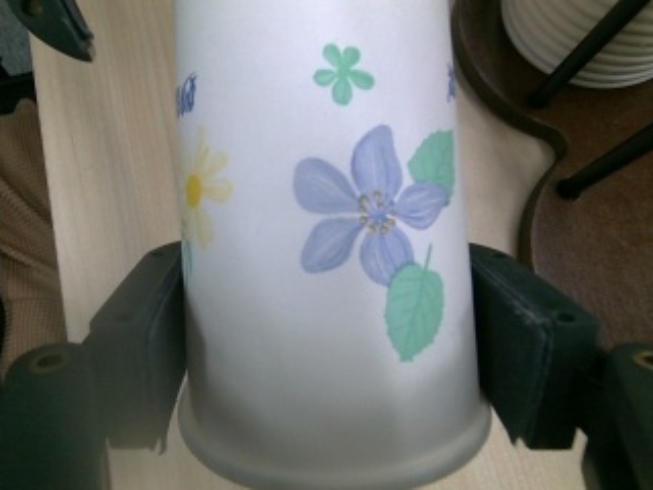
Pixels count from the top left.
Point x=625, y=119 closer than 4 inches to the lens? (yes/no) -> no
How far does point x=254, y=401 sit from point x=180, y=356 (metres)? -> 0.019 metres
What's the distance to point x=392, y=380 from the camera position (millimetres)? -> 60 millimetres
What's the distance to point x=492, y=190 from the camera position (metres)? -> 0.185 metres
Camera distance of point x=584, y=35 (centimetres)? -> 15.7 centimetres
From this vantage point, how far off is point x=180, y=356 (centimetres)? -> 7.3 centimetres
